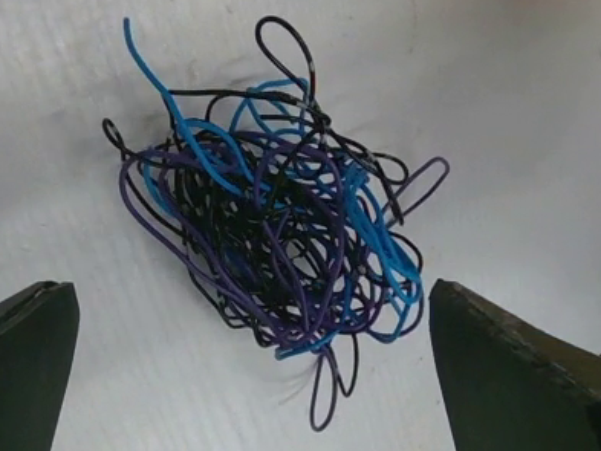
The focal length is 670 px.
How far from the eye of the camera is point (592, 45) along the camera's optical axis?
31.6cm

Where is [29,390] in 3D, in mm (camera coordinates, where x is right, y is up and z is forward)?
(-49, -30, 116)

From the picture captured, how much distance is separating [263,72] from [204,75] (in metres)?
0.02

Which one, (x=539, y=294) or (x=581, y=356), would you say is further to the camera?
(x=539, y=294)

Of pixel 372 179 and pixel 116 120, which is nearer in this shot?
pixel 116 120

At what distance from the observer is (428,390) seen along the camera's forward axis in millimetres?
314

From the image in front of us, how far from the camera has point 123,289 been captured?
0.22m

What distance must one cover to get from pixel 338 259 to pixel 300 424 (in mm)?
96

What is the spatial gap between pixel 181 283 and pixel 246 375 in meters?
0.05

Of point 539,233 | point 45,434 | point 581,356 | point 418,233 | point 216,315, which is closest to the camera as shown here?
point 581,356

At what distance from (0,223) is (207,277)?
7.0 cm

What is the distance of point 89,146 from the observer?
202 mm

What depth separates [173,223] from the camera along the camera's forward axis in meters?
0.22

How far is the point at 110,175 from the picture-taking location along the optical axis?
208 mm

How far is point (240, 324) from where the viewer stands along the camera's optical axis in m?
0.24

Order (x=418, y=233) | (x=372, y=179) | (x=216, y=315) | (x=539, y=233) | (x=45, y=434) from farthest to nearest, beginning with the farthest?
(x=539, y=233) → (x=418, y=233) → (x=372, y=179) → (x=216, y=315) → (x=45, y=434)

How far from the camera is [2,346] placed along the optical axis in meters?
0.10

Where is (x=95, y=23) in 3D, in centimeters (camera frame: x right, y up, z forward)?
(-6.2, 6.0, 19.4)

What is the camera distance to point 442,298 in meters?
0.14

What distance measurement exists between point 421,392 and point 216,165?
166 mm

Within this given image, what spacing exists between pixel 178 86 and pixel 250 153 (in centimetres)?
3.2

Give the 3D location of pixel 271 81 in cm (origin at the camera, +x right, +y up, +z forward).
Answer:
(-1.1, 5.0, 23.1)

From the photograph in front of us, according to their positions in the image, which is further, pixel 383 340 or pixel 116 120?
pixel 383 340
